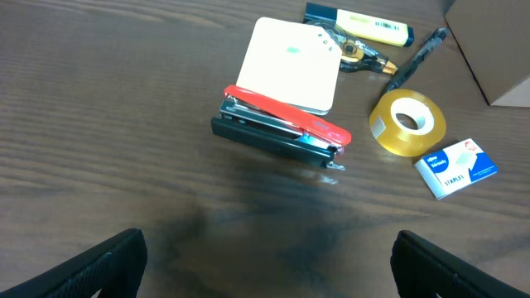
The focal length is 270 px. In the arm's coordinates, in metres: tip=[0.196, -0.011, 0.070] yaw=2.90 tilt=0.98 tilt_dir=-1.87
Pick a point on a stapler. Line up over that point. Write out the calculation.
Stapler: pixel (262, 122)
Spot straight below the gripper: (253, 269)
Error right in the picture ≈ 0.001 m
Error up in the picture ≈ 0.096 m
Picture right, in the arm's axes = (cos(yaw), sin(yaw)) = (cos(2.90), sin(2.90)) = (-0.971, 0.239)
Picture up, in the arm's axes = (-sin(yaw), cos(yaw)) = (-0.239, -0.971)
Move = error right × picture right + error up × picture up = 0.001 × (-0.971, 0.239) + 0.096 × (-0.239, -0.971) = (-0.024, -0.093) m
Target = tip + move = (0.196, -0.011) + (-0.024, -0.093) = (0.172, -0.104) m
Length of the move = √((-0.024)² + (-0.093)²) = 0.096 m
Lined up to begin with (within 0.02 m)? 0.096 ≥ 0.02, so no
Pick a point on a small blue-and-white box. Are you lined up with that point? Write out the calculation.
Small blue-and-white box: pixel (459, 165)
Spot straight below the gripper: (253, 269)
Error right in the picture ≈ 0.150 m
Error up in the picture ≈ 0.072 m
Picture right, in the arm's axes = (cos(yaw), sin(yaw)) = (cos(2.90), sin(2.90)) = (-0.971, 0.239)
Picture up, in the arm's axes = (-sin(yaw), cos(yaw)) = (-0.239, -0.971)
Move = error right × picture right + error up × picture up = 0.150 × (-0.971, 0.239) + 0.072 × (-0.239, -0.971) = (-0.163, -0.034) m
Target = tip + move = (0.196, -0.011) + (-0.163, -0.034) = (0.033, -0.045) m
Length of the move = √((-0.163)² + (-0.034)²) = 0.167 m
Lined up (within 0.02 m)? 0.167 ≥ 0.02, so no
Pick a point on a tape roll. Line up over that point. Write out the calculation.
Tape roll: pixel (407, 141)
Spot straight below the gripper: (253, 269)
Error right in the picture ≈ 0.114 m
Error up in the picture ≈ 0.090 m
Picture right, in the arm's axes = (cos(yaw), sin(yaw)) = (cos(2.90), sin(2.90)) = (-0.971, 0.239)
Picture up, in the arm's axes = (-sin(yaw), cos(yaw)) = (-0.239, -0.971)
Move = error right × picture right + error up × picture up = 0.114 × (-0.971, 0.239) + 0.090 × (-0.239, -0.971) = (-0.132, -0.060) m
Target = tip + move = (0.196, -0.011) + (-0.132, -0.060) = (0.064, -0.071) m
Length of the move = √((-0.132)² + (-0.060)²) = 0.145 m
Lined up to begin with (within 0.02 m)? 0.145 ≥ 0.02, so no
